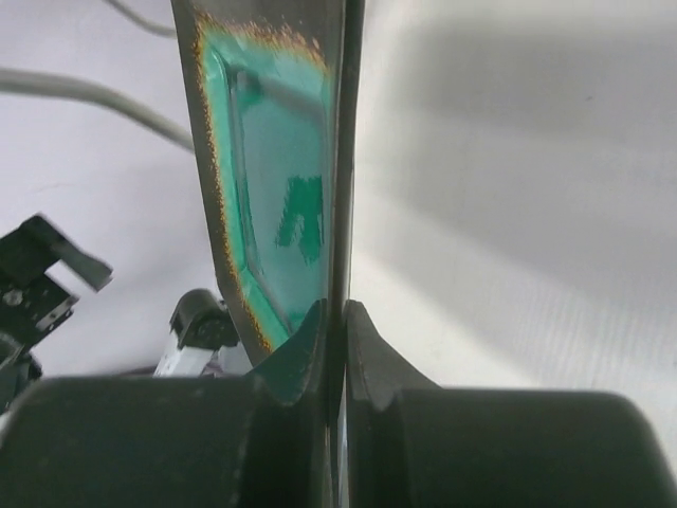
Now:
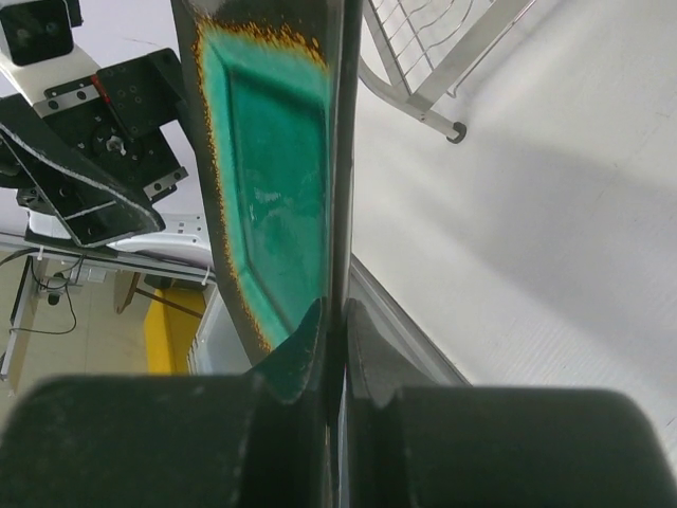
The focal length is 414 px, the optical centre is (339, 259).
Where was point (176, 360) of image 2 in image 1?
hidden
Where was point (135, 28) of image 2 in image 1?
[37, 178]
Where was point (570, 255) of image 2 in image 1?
[460, 246]
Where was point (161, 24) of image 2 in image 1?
[59, 165]
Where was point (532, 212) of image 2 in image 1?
[418, 215]
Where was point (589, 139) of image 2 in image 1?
[434, 132]
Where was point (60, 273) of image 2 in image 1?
hidden
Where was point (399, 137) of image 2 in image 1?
hidden
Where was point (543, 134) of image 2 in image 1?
[399, 141]
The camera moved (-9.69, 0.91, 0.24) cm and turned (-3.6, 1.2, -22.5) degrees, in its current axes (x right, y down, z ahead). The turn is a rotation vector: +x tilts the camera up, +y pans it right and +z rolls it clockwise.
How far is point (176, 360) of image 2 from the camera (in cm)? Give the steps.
Same point in image 1: hidden, so can't triangulate
Depth ≈ 271.0 cm
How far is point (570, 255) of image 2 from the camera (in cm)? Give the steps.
Same point in image 1: (460, 246)
Lens distortion: small
With the camera's turn undone = (460, 246) rotated by (3.6, -1.2, 22.5) degrees = (452, 266)
Shift in x = 452 - 570 = -118 px
Pixels from centre = 452 - 339 = 113 px
Depth = (focal length × move right - pixels from centre × move ahead) / shift = (414 × (-9.69) - 113 × 0.24) / (-118) = (-4011.66 - 27.12) / (-118) = -4038.78 / (-118) = 34.2 cm
